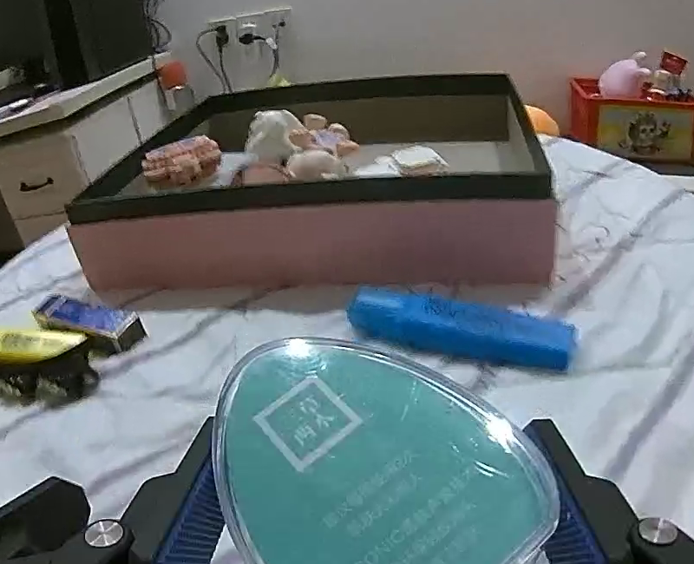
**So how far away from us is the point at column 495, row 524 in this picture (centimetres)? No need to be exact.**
roughly 8 cm

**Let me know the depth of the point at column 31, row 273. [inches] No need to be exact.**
roughly 13 in

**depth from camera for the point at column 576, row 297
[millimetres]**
roughly 241 mm

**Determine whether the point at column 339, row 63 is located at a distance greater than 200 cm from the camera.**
no

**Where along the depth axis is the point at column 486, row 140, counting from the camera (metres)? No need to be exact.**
roughly 0.43 m

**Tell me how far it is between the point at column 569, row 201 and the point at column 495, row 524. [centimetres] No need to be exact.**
roughly 29 cm

